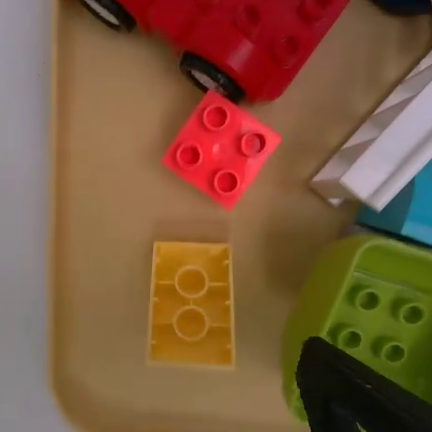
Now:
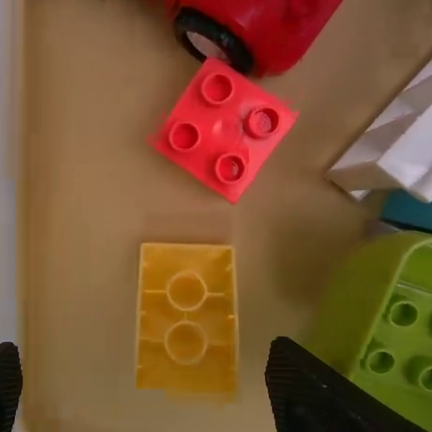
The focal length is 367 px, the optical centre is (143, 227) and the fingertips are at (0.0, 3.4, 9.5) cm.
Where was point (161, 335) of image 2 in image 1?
[170, 317]
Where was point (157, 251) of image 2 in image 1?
[167, 249]
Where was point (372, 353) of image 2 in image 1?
[343, 332]
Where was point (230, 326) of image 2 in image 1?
[226, 310]
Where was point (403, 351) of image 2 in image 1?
[370, 331]
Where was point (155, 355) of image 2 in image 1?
[165, 334]
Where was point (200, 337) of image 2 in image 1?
[203, 319]
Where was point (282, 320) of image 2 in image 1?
[272, 306]
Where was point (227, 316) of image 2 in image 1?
[224, 302]
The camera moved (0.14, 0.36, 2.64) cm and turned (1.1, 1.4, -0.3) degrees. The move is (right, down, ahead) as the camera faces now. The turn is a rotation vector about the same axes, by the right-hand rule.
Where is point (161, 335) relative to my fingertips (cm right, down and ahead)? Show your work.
Match in image 1: (170, 317)
Lens distortion: small
Without the rotation = (170, 317) rotated by (-1.1, -1.4, 0.3) degrees = (161, 324)
Shift in y = 324 − 335 = -11 px
Pixels from centre = 324 − 227 = 97 px
Depth = (focal length × move down − pixels from centre × move ahead) ÷ shift = (367 × 0.36 − 97 × 2.64) ÷ (-11) = (132.12 − 256.08) ÷ (-11) = -123.96 ÷ (-11) = 11.3 cm
Right of the camera = (x − centre x) × depth ÷ focal length = (161 − 143) × 11.3 ÷ 367 = 0.6 cm
Down from the camera = (y − centre y) × depth ÷ focal length = (335 − 227) × 11.3 ÷ 367 = 3.3 cm
From the fingertips = (right, down, depth) − fingertips = (0.6, 3.3, 11.3) − (0.0, 3.4, 9.5) = (0.6, -0.1, 1.8) cm
Between the fingers? no
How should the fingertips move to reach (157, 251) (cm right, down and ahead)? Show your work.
Match in image 1: (167, 249)
Lens distortion: small
Without the rotation = (167, 249) rotated by (-1.1, -1.4, 0.3) degrees = (158, 256)
Shift in y = 256 − 251 = 5 px, too small to triangulate
Estimated depth ≈ 13.1 cm
Right of the camera = (x − centre x) × depth ÷ focal length = (157 − 143) × 13.1 ÷ 367 = 0.5 cm
Down from the camera = (y − centre y) × depth ÷ focal length = (251 − 227) × 13.1 ÷ 367 = 0.9 cm
From the fingertips = (right, down, depth) − fingertips = (0.5, 0.9, 13.1) − (0.0, 3.4, 9.5) = (0.5, -2.5, 3.6) cm
Between the fingers? no
